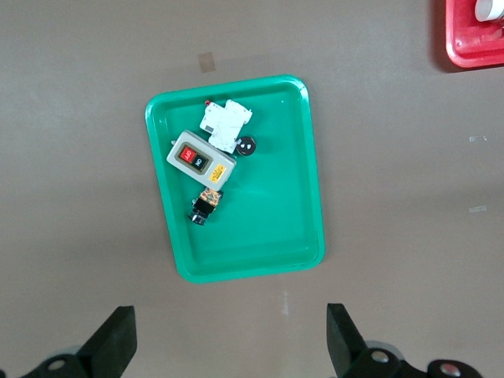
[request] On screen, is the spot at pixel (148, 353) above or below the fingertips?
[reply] below
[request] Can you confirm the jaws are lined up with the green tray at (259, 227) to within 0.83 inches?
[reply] no
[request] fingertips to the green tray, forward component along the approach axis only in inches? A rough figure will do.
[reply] 16 inches
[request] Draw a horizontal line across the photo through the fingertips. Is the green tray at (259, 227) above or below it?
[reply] above
